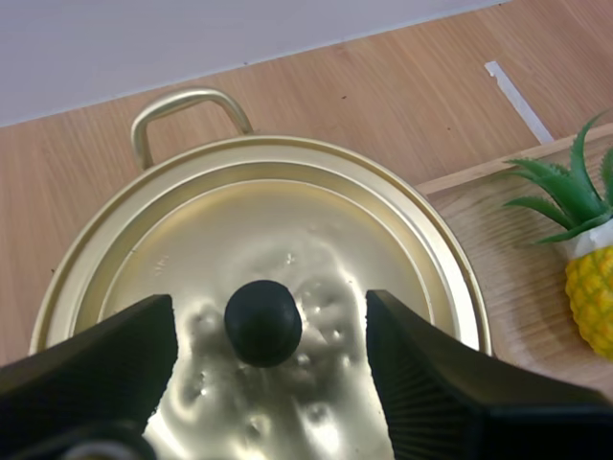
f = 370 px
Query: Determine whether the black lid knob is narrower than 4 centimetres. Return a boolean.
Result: True
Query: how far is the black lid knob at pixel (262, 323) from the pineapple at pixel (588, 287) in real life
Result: 16.9 centimetres
